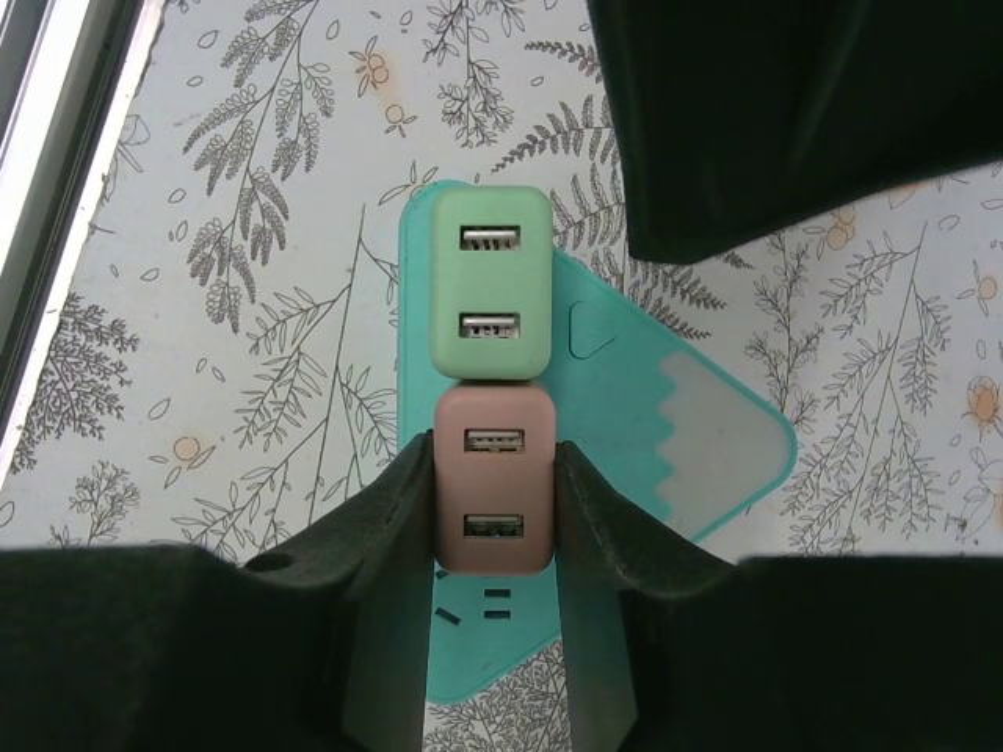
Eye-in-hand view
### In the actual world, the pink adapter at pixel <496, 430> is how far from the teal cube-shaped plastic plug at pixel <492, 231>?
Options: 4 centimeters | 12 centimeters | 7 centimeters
4 centimeters

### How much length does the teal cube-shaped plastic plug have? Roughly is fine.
4 centimeters

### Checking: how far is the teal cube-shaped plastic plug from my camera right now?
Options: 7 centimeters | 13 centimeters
13 centimeters

